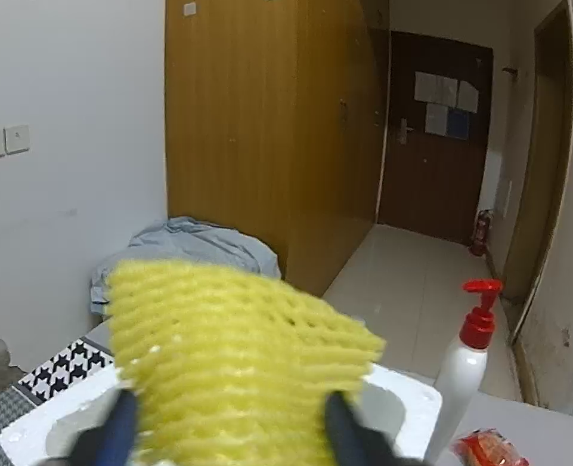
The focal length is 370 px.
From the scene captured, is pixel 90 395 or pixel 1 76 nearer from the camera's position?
pixel 90 395

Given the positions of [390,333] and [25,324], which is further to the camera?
[390,333]

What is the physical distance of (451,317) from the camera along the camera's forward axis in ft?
6.939

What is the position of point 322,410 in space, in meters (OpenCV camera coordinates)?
(0.012, 0.054, 0.103)

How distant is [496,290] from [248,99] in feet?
4.095

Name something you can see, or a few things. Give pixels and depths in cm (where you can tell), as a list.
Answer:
- red snack packet (492, 453): 28.5 cm
- yellow foam net (241, 390)

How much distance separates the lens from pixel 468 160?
10.768 ft

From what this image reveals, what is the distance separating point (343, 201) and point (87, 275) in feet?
5.125

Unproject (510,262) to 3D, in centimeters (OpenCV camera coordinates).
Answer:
(168.7, 13.2, 236.4)

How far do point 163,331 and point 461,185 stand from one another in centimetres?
377.8

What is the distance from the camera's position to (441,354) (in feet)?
5.662

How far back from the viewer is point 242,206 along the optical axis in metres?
1.467

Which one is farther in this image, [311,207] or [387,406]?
[311,207]

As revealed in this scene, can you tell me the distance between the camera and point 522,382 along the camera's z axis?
1.461 meters

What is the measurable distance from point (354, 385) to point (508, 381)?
193.5 centimetres

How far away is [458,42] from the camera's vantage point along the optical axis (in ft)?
9.764

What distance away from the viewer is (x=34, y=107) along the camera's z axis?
89.0 centimetres

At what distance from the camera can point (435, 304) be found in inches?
89.24
